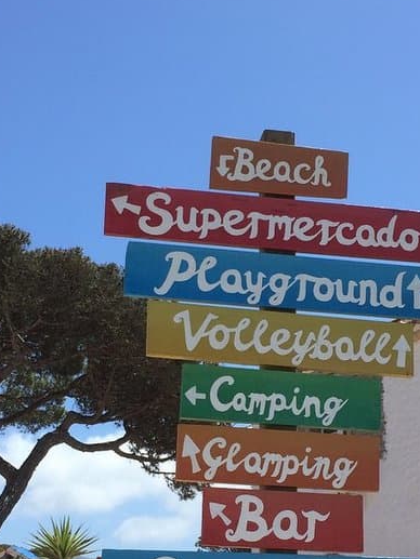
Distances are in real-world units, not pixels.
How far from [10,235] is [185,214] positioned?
667 inches

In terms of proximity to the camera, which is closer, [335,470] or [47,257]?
[335,470]

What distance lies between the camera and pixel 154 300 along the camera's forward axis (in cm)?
417

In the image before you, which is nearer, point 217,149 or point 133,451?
point 217,149

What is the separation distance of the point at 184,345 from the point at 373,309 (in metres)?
0.90

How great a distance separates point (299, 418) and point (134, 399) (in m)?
17.4

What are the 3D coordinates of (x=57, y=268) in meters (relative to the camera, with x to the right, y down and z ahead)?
(-3.20, -0.21, 20.50)

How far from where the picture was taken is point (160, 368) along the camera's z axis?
68.9ft

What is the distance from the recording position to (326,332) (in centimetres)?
428

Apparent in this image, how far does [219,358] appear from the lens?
4092mm

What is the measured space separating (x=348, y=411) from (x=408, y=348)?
421mm

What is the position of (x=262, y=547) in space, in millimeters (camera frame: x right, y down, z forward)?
(219, 1120, 3916)

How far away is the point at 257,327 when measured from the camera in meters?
4.18

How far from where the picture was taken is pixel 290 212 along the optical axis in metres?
4.42

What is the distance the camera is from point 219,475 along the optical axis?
3974 millimetres

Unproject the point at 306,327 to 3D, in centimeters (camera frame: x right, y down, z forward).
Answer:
(43, 21, 425)

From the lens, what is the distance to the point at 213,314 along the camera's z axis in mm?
4149

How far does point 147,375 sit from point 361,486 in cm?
1708

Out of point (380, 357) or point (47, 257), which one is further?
point (47, 257)

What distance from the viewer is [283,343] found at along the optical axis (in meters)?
4.19

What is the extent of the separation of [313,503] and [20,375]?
19.4 metres
